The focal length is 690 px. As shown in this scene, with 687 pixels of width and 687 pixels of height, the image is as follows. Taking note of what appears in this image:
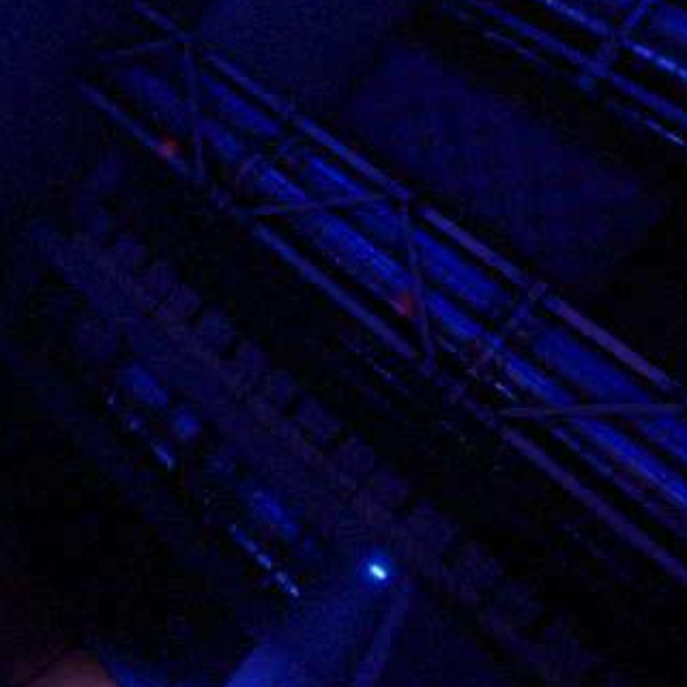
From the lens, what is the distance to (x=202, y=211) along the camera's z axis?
14.7 meters

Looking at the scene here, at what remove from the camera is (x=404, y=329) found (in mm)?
12568

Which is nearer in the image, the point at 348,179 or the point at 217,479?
the point at 348,179

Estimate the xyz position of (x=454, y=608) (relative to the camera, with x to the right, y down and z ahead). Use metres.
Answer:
(1.70, 4.12, 12.43)

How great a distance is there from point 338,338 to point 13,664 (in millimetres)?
8147

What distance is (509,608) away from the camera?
1222 cm

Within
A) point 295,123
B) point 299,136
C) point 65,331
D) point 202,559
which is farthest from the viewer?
point 65,331

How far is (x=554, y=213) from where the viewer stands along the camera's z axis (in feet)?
49.4

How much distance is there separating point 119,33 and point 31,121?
2490 millimetres

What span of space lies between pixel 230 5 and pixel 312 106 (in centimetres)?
304

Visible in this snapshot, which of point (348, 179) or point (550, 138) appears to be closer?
point (348, 179)

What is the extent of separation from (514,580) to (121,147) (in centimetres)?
1084

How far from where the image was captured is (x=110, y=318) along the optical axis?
13791 millimetres

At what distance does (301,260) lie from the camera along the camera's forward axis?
1149 cm

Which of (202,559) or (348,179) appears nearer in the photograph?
(348,179)

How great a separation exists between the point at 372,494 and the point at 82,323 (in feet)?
22.7

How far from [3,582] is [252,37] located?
40.3ft

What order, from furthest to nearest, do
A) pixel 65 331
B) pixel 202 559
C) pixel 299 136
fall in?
pixel 65 331 → pixel 202 559 → pixel 299 136

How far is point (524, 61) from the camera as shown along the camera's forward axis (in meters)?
15.5

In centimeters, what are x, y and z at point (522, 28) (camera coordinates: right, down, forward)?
(368, -650, 1361)

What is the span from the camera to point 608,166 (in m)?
14.8

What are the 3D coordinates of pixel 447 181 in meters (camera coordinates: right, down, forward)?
(2.33, -3.76, 15.52)

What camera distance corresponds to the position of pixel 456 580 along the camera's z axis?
41.0 feet
